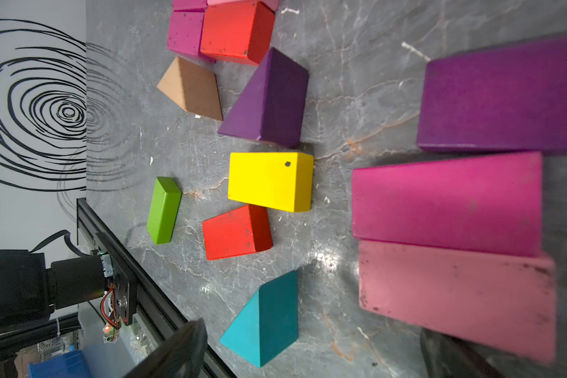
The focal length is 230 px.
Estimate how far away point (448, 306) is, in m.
0.076
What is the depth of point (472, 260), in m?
0.071
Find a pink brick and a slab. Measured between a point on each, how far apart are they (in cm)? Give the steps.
Pink brick: pixel (482, 298), depth: about 7.0 cm
Slab: pixel (552, 95), depth: about 6.3 cm
Gap across the image: about 5.7 cm
Depth gap = 7.0 - 6.3 = 0.7 cm
Distance = sqrt(gap across the image^2 + depth gap^2) = sqrt(5.7^2 + 0.7^2) = 5.7 cm
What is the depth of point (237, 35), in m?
0.144
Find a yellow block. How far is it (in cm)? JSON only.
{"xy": [270, 178], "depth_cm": 12.9}
